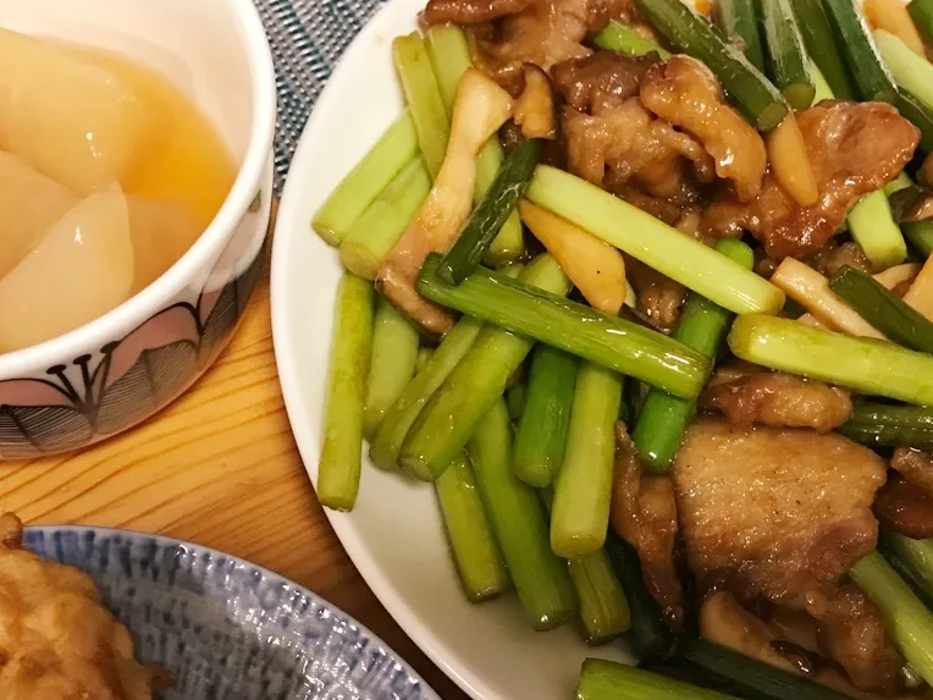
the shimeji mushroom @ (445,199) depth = 31.8cm
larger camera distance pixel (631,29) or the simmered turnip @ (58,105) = pixel (631,29)
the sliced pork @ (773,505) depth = 30.4cm
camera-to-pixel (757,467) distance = 30.6cm
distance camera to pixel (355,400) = 30.6cm
